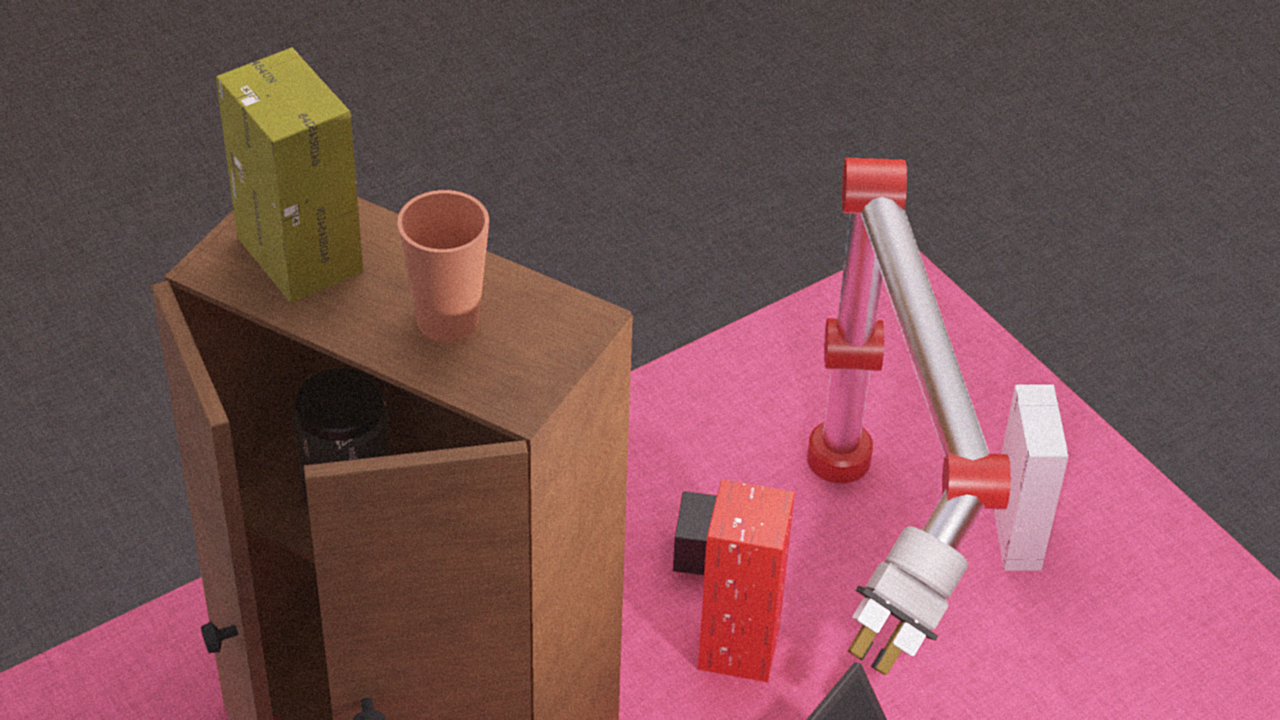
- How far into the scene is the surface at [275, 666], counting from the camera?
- roughly 2.32 metres
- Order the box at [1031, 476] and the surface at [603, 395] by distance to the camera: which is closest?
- the surface at [603, 395]
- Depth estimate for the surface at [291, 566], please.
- roughly 2.29 metres
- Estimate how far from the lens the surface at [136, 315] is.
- roughly 3.52 metres
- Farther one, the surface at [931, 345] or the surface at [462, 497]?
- the surface at [931, 345]
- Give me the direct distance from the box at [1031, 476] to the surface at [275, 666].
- roughly 0.77 metres
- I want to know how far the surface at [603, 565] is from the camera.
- roughly 2.05 metres
